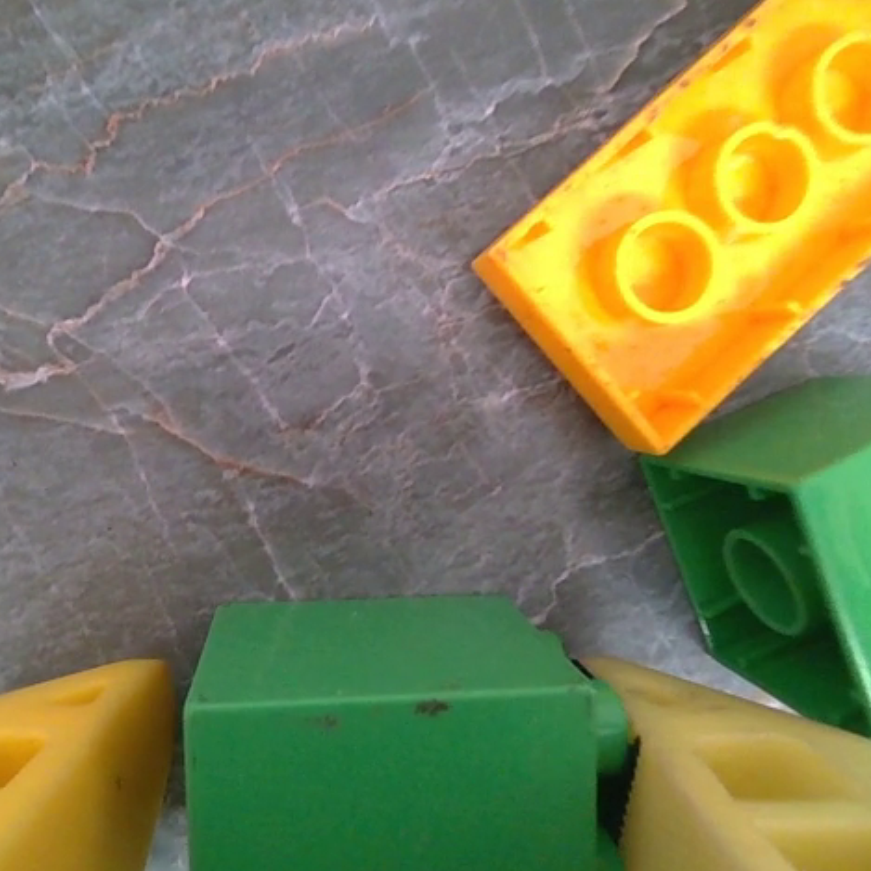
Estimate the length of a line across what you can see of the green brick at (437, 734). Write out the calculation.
True size ≈ 4.3 cm
Opposite edges: (184, 734), (628, 734)
Apparent size = 628 − 184 = 444 px
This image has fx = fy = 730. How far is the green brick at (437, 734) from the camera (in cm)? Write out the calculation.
Depth = focal length × true size ÷ apparent size = 730 × 4.3 ÷ 444 = 7.1 cm
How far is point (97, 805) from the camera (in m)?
0.080
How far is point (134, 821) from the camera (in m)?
0.090
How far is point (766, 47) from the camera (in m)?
0.088
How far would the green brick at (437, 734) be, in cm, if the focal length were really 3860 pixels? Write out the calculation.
Depth = focal length × true size ÷ apparent size = 3860 × 4.3 ÷ 444 = 37.4 cm
